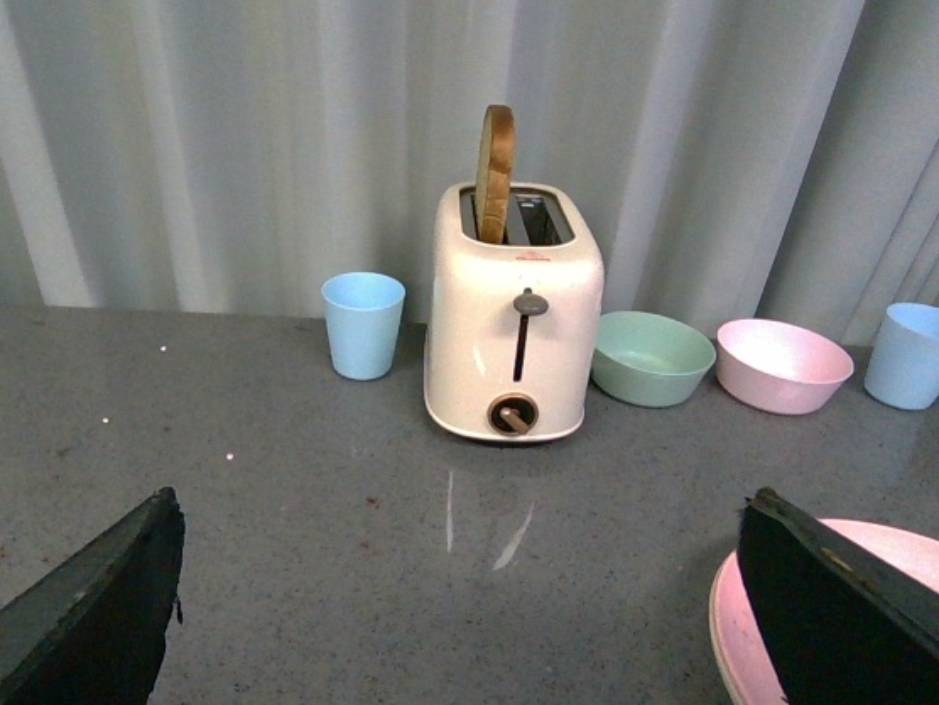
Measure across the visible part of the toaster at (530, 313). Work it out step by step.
Actual size ≈ 12.7 cm
Edges: (431, 306), (596, 319)
Size in the image = sqrt((596 - 431)^2 + (319 - 306)^2) = 166 px
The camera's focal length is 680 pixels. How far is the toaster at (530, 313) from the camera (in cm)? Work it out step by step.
Depth = focal length * actual size / size in the image = 680 * 12.7 / 166 = 52.0 cm
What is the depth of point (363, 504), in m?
0.511
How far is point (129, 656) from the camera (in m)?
0.083
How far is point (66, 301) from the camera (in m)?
0.775
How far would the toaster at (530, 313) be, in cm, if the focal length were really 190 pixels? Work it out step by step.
Depth = focal length * actual size / size in the image = 190 * 12.7 / 166 = 14.5 cm
